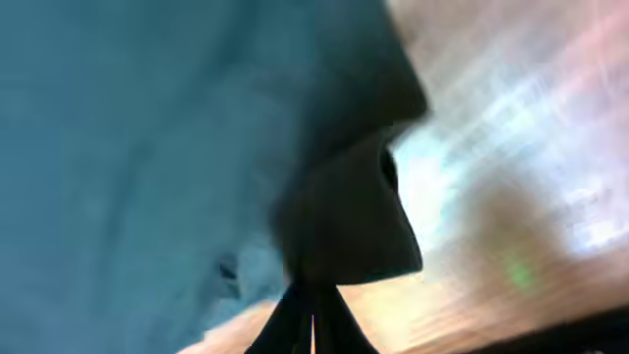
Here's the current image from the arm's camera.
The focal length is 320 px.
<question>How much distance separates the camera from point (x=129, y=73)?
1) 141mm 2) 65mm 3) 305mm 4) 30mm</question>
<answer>1</answer>
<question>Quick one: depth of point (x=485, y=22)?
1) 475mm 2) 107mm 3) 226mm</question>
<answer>2</answer>
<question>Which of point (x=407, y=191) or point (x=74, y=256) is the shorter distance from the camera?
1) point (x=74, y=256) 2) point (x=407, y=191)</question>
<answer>2</answer>
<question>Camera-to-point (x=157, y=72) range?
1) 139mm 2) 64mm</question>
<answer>1</answer>
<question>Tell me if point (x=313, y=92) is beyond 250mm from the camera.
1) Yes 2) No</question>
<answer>2</answer>
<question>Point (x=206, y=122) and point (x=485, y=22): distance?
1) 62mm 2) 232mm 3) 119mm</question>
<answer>3</answer>
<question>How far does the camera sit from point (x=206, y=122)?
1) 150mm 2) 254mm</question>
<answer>1</answer>
